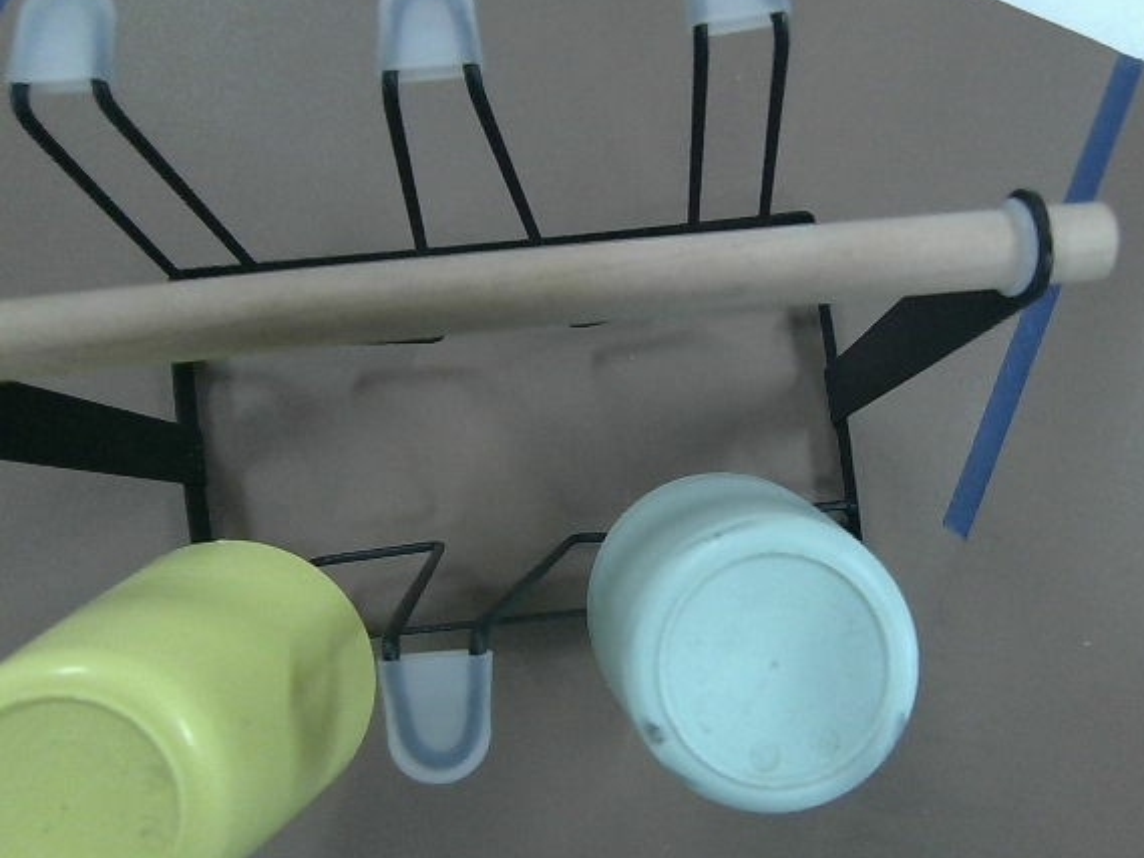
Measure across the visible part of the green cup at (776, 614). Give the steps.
Real size ≈ 5.7 cm
Edge pixels: (646, 745), (853, 538)
Apparent size = √((853 - 646)² + (745 - 538)²) = 293 px
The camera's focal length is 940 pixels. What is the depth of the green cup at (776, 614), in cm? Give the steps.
Distance from the camera = focal length × real size / apparent size = 940 × 5.7 / 293 = 18.3 cm
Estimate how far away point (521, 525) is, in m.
0.331
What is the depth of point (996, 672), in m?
0.332
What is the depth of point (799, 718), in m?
0.178
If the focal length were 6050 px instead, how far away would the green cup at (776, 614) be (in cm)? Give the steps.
Distance from the camera = focal length × real size / apparent size = 6050 × 5.7 / 293 = 117.7 cm
